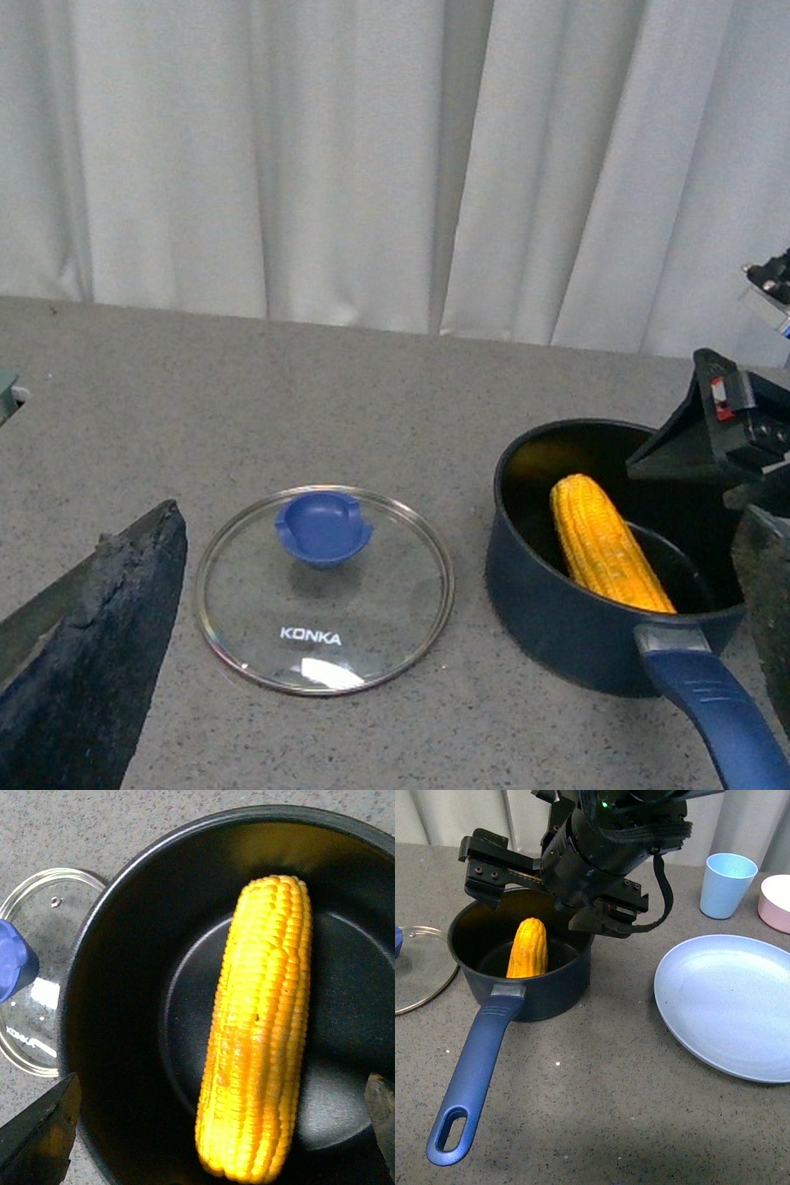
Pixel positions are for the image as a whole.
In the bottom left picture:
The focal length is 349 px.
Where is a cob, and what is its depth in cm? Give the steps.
Position in the image: (257, 1026)
Opposite edges: (237, 1181), (278, 875)
Apparent size = √((278 - 237)² + (1181 - 875)²) = 309 px
True size ≈ 15.3 cm
Distance = focal length × true size / apparent size = 349 × 15.3 / 309 = 17.3 cm
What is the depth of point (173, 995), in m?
0.237
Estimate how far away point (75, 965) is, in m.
0.174
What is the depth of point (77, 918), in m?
0.288
